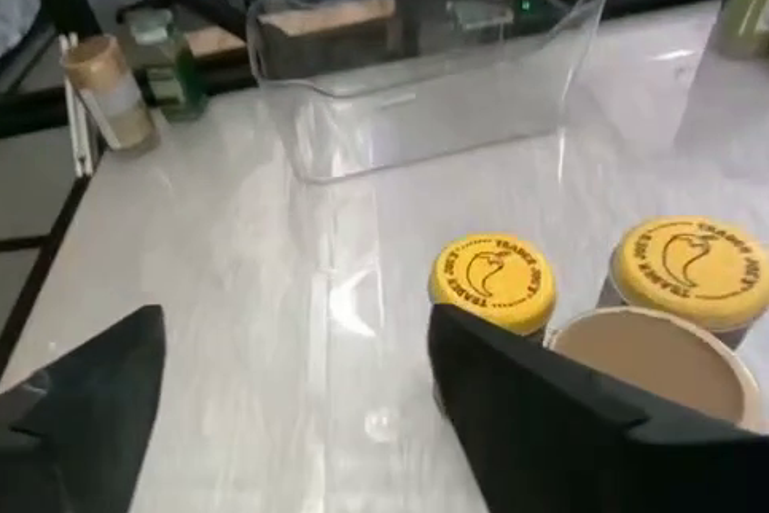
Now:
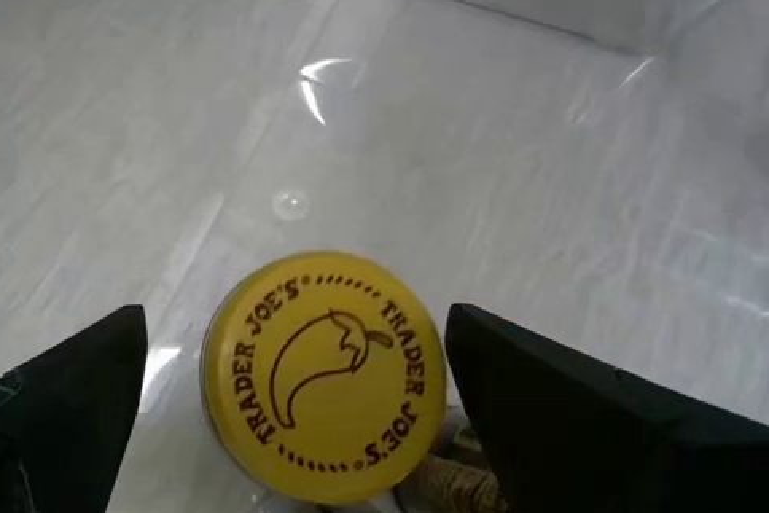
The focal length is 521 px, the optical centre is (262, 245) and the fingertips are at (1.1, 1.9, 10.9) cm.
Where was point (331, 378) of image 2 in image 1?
[494, 273]
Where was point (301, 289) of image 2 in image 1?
[458, 253]
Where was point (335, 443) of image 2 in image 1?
[513, 293]
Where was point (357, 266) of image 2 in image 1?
[474, 236]
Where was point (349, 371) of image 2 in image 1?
[499, 269]
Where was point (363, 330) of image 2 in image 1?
[494, 254]
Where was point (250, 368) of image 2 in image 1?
[459, 285]
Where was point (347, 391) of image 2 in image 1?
[504, 274]
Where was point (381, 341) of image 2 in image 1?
[504, 254]
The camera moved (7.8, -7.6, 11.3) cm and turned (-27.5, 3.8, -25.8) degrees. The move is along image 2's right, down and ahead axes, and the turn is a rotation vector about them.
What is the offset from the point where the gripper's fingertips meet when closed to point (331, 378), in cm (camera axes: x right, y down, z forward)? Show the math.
Match in image 1: (494, 273)
Lens distortion: small
With the camera's turn undone = (494, 273) rotated by (27.5, -3.8, 25.8) degrees = (484, 119)
Parallax in y = 119 - 378 = -259 px
Pixels from centre = 119 - 245 = -126 px
Depth = (focal length * move down - pixels from centre * move ahead) / parallax = (521 * (-7.6) - (-126) * 11.3) / (-259) = (-3959.6 - (-1423.8)) / (-259) = -2535.8 / (-259) = 9.8 cm
Right of the camera = (x - centre x) * depth / focal length = (331 - 262) * 9.8 / 521 = 1.3 cm
Down from the camera = (y - centre y) * depth / focal length = (378 - 245) * 9.8 / 521 = 2.5 cm
Offset = (right, down, depth) - fingertips = (1.3, 2.5, 9.8) - (1.1, 1.9, 10.9) = (0.2, 0.6, -1.1) cm
Between the fingers? yes
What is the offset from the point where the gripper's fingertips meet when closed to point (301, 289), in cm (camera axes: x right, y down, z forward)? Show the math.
Match in image 1: (458, 253)
Lens distortion: small
With the camera's turn undone = (458, 253) rotated by (27.5, -3.8, 25.8) degrees = (466, 83)
Parallax in y = 83 - 289 = -206 px
Pixels from centre = 83 - 245 = -162 px
Depth = (focal length * move down - pixels from centre * move ahead) / parallax = (521 * (-7.6) - (-162) * 11.3) / (-206) = (-3959.6 - (-1830.6)) / (-206) = -2129 / (-206) = 10.3 cm
Right of the camera = (x - centre x) * depth / focal length = (301 - 262) * 10.3 / 521 = 0.8 cm
Down from the camera = (y - centre y) * depth / focal length = (289 - 245) * 10.3 / 521 = 0.9 cm
Offset = (right, down, depth) - fingertips = (0.8, 0.9, 10.3) - (1.1, 1.9, 10.9) = (-0.3, -1.0, -0.6) cm
Between the fingers? maybe
